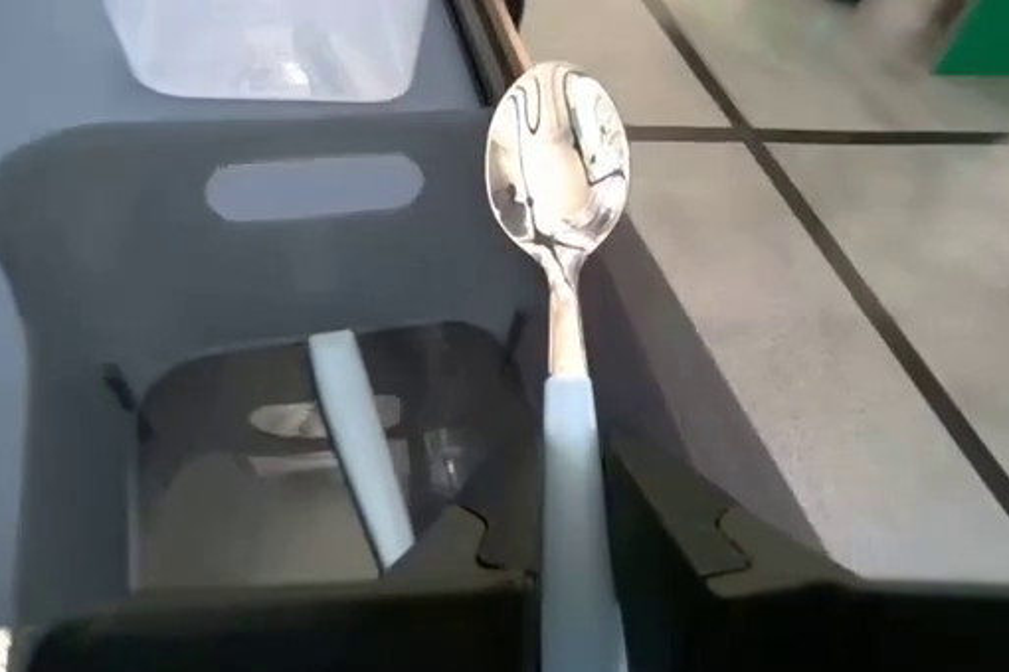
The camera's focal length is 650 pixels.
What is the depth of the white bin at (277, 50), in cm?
27.3
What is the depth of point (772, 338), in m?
1.450
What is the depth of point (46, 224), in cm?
14.3
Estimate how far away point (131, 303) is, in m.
0.173
